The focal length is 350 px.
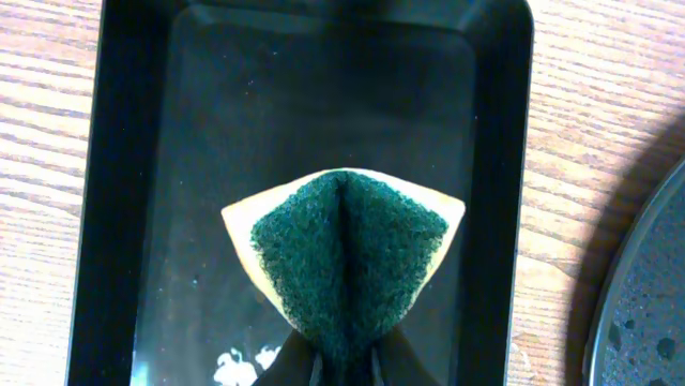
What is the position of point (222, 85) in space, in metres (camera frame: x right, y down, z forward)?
(-0.067, -0.059, 0.188)

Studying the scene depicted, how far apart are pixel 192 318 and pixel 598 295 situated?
23.1 cm

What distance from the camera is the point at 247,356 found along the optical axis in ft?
0.610

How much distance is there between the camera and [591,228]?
0.201 meters

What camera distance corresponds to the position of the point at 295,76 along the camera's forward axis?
0.190m

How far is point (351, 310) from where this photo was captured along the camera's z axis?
0.074 metres

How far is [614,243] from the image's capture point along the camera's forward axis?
0.663 ft

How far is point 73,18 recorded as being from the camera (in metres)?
0.186

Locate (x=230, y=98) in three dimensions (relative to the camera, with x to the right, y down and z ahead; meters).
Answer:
(-0.062, -0.052, 0.188)

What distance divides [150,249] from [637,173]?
28.0 centimetres

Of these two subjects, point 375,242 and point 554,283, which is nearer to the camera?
point 375,242

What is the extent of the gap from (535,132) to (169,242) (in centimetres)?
21.4

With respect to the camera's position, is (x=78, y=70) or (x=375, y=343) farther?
(x=78, y=70)

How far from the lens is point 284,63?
0.624 feet

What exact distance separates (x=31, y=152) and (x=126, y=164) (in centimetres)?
6.4

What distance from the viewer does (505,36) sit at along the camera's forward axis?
17.0cm

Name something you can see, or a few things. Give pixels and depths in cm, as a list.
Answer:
- smaller rectangular black tray (495,161): 17.5 cm

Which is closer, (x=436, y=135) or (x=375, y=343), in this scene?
(x=375, y=343)
